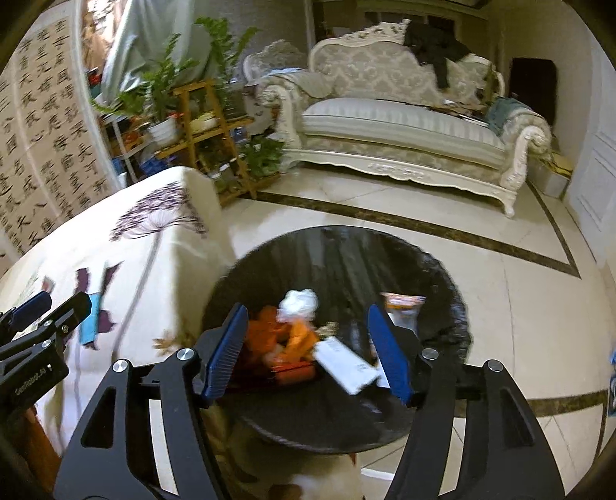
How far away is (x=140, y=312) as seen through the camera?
14.3 cm

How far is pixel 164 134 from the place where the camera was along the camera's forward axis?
91.7 cm

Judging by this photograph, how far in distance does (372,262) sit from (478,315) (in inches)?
29.87

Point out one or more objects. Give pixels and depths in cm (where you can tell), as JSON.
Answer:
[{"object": "wooden plant stand", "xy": [208, 131], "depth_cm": 103.0}, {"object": "dark garment", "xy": [431, 42]}, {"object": "cream carved sofa", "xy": [400, 123], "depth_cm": 110.3}, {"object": "white panelled door", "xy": [593, 185]}, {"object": "floor", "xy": [481, 300], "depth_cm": 77.4}]

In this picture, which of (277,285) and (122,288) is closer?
(122,288)

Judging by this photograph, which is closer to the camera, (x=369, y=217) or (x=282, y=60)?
(x=369, y=217)

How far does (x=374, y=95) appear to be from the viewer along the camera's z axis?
1.516 m

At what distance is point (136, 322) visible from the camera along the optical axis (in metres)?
0.137

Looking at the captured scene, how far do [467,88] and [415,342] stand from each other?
2003mm

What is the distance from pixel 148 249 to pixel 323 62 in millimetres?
2071

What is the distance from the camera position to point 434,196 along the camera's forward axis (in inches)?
51.64

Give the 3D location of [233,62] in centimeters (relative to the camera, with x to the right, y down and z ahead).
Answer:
(-39.7, -98.4, 92.4)

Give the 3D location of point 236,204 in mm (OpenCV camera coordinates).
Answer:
(-444, -272, 1397)

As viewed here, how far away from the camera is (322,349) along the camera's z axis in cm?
26.0

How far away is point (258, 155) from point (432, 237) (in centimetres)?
106.8

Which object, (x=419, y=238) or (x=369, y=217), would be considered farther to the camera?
(x=369, y=217)

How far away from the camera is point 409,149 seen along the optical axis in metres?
1.194

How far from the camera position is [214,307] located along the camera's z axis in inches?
9.29
